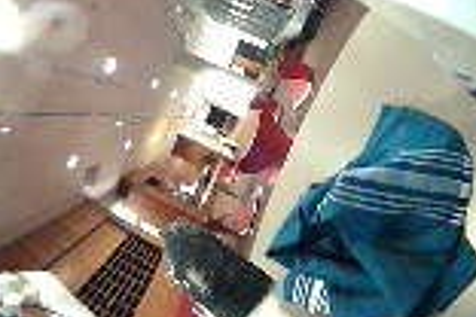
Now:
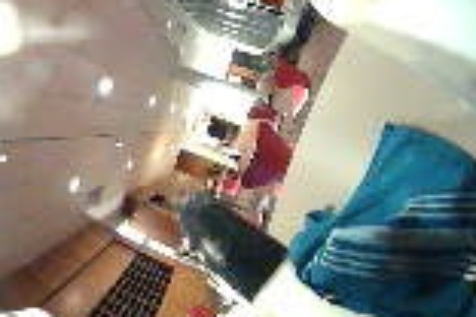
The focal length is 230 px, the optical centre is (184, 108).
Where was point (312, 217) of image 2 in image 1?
[312, 187]
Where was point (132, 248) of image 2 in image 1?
[124, 228]
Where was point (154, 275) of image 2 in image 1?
[144, 256]
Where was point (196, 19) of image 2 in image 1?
[205, 7]
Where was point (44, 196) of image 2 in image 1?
[42, 171]
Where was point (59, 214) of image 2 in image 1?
[55, 190]
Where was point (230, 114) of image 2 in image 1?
[230, 104]
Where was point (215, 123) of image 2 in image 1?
[214, 112]
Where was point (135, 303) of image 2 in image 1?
[124, 282]
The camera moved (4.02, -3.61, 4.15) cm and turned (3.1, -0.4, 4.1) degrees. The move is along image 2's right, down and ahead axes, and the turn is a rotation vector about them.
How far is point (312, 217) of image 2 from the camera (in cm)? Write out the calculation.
Match in image 1: (312, 187)
Lens distortion: too large to triangulate
Depth by eye ≈ 36.2 cm
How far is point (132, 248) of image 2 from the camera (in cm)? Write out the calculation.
Match in image 1: (124, 228)
Lens distortion: too large to triangulate
Depth by eye ≈ 380.0 cm
